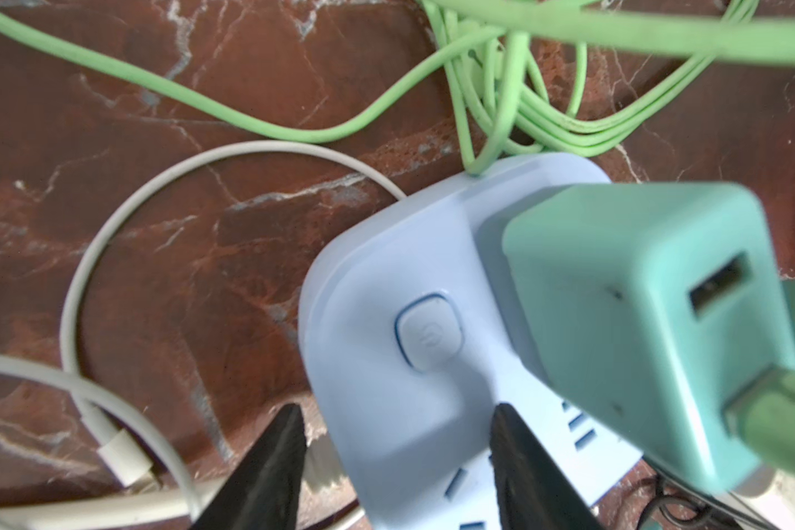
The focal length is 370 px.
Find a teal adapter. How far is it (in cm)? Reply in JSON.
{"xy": [635, 274], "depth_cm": 5.1}
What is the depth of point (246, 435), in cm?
11.3
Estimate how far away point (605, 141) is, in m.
0.136
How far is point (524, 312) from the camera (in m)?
0.080
